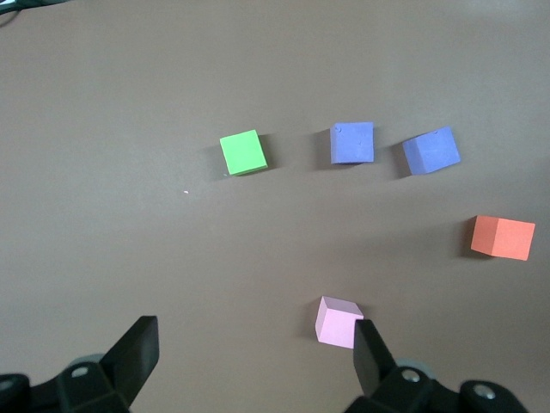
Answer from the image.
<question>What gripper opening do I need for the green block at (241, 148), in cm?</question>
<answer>6 centimetres</answer>
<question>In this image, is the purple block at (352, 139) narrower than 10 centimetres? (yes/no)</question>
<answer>yes</answer>
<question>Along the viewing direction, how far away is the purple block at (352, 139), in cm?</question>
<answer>52 centimetres</answer>
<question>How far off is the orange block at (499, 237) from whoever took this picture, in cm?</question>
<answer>53 centimetres</answer>
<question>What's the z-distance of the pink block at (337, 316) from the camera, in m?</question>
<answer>0.54 metres</answer>
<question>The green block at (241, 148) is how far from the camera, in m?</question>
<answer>0.52 metres</answer>
